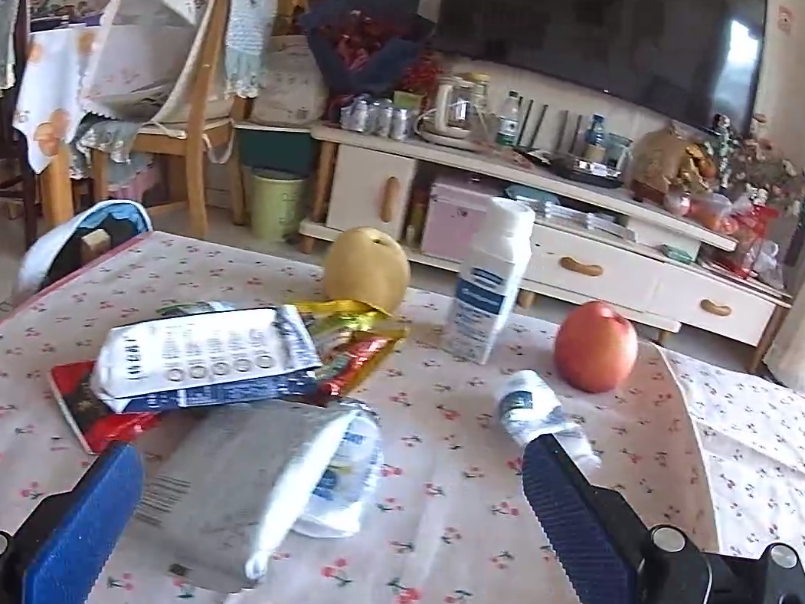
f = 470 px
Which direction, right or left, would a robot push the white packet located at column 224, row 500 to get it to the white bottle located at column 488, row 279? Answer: right
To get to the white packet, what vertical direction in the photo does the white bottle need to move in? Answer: down
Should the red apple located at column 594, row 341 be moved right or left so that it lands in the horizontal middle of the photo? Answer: left
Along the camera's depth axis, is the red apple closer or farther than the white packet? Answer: farther
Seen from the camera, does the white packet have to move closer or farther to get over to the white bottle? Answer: farther
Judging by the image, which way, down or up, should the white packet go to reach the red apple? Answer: up
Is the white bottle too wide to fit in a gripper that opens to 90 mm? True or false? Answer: false
